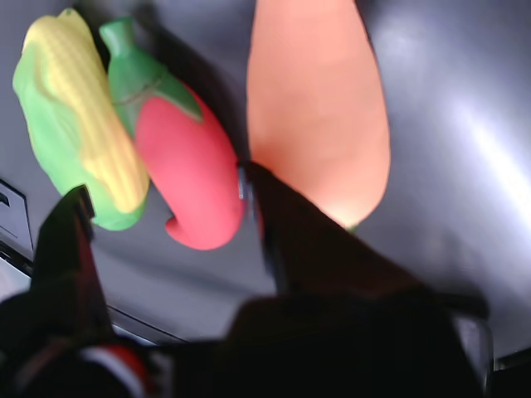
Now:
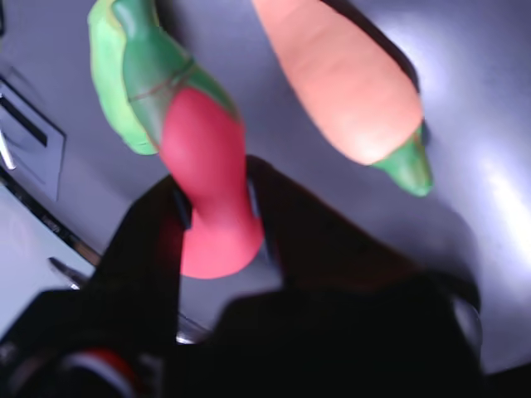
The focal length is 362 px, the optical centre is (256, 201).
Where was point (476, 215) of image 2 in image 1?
[486, 246]
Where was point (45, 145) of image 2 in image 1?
[7, 204]
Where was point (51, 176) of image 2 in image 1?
[22, 231]
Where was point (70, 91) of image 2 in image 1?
[17, 155]
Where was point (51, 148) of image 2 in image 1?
[14, 208]
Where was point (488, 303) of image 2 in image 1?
[497, 309]
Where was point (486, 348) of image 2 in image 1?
[496, 341]
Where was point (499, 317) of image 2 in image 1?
[507, 317]
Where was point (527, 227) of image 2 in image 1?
out of view
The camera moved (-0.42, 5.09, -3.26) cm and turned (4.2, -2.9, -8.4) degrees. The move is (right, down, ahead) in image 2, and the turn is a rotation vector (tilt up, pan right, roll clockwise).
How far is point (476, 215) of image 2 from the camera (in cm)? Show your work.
In image 1: (486, 246)
Lens distortion: too large to triangulate
Depth by eye ~ 20.0 cm
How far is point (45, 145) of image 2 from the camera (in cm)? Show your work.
In image 1: (7, 204)
Lens distortion: too large to triangulate
Depth by eye ~ 33.0 cm
